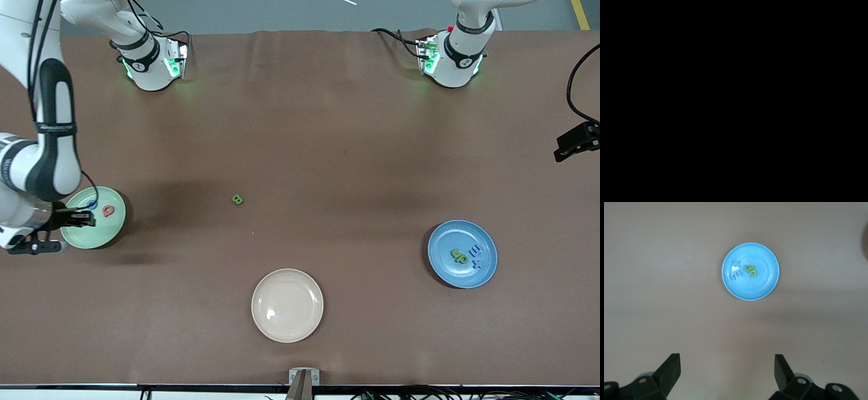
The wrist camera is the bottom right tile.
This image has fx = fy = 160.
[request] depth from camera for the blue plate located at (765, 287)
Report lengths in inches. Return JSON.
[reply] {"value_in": 22.9}
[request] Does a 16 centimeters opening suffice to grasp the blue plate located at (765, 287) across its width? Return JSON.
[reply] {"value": false}
